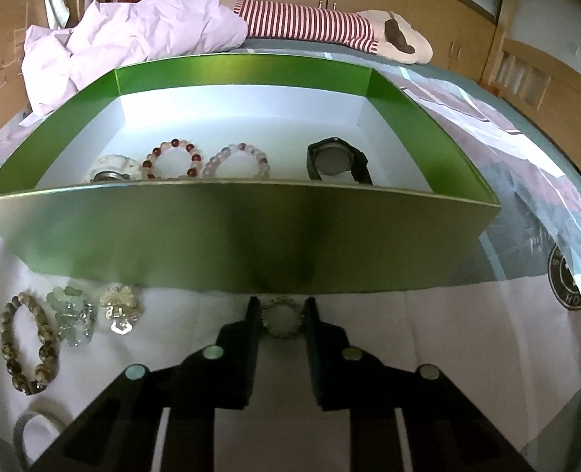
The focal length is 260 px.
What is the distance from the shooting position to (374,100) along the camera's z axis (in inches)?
8.48

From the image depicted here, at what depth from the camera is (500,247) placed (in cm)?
17.2

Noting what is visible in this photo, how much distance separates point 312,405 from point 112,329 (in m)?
0.105

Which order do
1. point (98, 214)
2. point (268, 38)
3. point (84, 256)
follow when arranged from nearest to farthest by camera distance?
point (98, 214), point (84, 256), point (268, 38)

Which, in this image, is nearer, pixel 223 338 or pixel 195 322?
pixel 223 338

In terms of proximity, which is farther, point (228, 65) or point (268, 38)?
point (268, 38)

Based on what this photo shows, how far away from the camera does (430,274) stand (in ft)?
0.411

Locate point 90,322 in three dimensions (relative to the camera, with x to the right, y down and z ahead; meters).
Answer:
(-0.107, 0.046, 0.101)

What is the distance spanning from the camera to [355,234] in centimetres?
9.4

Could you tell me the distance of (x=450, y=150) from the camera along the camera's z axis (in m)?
0.123

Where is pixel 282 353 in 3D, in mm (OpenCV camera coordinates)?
(-3, 54, 110)

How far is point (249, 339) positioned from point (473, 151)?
0.340 m

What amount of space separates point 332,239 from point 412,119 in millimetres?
131

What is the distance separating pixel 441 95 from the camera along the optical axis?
18.57 inches

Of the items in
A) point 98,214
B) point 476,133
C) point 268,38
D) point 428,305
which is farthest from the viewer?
point 268,38

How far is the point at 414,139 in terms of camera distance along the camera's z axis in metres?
0.160

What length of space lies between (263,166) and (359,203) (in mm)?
121

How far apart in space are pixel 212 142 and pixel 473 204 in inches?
8.00

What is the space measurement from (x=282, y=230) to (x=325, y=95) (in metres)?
0.206

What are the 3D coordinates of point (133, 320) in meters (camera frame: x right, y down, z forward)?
(-0.080, 0.043, 0.108)

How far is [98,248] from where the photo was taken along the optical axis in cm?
9.2

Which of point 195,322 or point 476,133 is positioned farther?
point 476,133

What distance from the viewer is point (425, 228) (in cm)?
9.3
